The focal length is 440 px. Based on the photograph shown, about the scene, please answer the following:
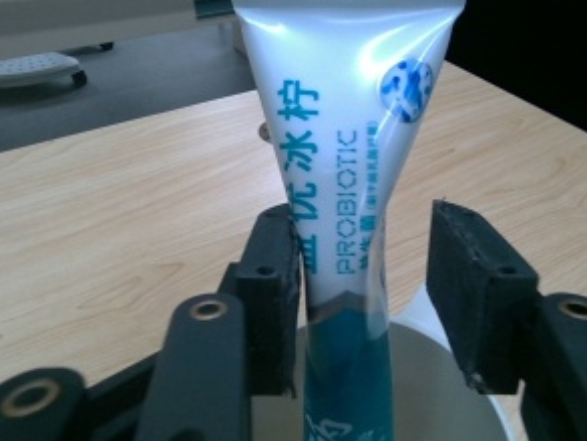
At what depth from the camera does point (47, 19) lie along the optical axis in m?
1.16

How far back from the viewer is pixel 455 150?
0.37 metres

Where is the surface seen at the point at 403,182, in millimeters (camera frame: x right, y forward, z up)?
(86, 338, 30)

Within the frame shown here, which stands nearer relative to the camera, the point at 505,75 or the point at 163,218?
the point at 163,218

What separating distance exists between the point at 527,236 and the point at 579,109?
638 millimetres

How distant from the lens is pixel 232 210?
12.39 inches

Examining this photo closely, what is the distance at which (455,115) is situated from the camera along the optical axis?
417mm

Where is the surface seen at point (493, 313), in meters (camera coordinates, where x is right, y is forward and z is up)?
(0.034, 0.073, -0.016)

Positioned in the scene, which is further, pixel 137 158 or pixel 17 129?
pixel 17 129

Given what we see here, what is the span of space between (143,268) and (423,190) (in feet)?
0.68

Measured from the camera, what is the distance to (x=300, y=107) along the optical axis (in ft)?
0.24

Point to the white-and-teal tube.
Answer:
(350, 174)

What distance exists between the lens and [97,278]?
269 millimetres

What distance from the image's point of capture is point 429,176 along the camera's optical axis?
0.34 m

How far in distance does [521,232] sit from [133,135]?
32.1cm

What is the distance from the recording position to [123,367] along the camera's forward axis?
0.745 ft

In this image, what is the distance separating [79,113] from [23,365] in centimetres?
156.4

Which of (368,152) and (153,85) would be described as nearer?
(368,152)
